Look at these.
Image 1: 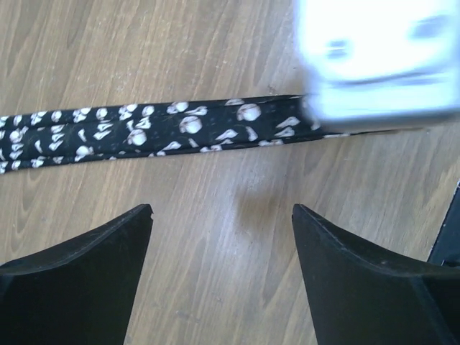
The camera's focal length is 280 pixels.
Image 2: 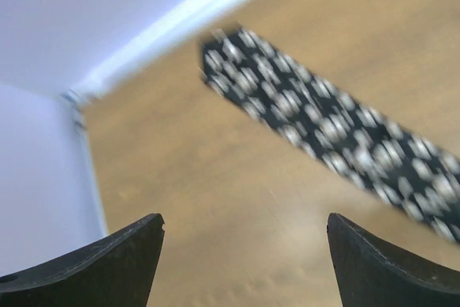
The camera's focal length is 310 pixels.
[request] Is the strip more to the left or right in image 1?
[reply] left
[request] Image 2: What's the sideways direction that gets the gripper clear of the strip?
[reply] left
